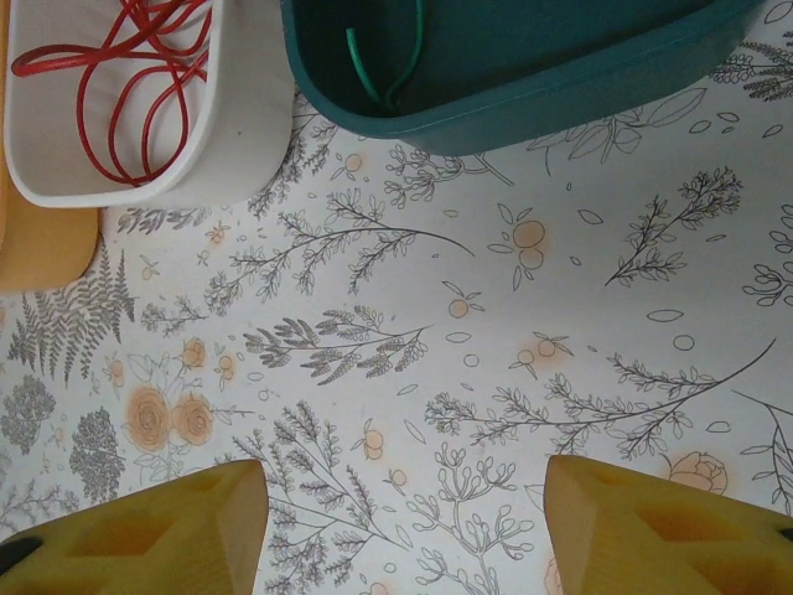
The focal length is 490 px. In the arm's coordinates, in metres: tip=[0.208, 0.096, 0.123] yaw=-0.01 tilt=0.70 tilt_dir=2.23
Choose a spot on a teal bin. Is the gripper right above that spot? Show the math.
Teal bin: at (529, 81)
Spot straight below the gripper: (534, 407)
Offset right in the image ≈ 0.018 m
Offset up in the image ≈ 0.097 m
Image right, in the arm's axes = (cos(yaw), sin(yaw)) = (cos(-0.01), sin(-0.01)) = (1.000, -0.010)
Image up, in the arm's axes = (-sin(yaw), cos(yaw)) = (0.010, 1.000)
Move = offset right · image right + offset up · image up = 0.018 · (1.000, -0.010) + 0.097 · (0.010, 1.000) = (0.019, 0.097) m
Target = tip + move = (0.208, 0.096) + (0.019, 0.097) = (0.227, 0.193) m
Length of the move = √(0.019² + 0.097²) = 0.099 m
Lined up (within 0.02 m)? 0.099 ≥ 0.02, so no
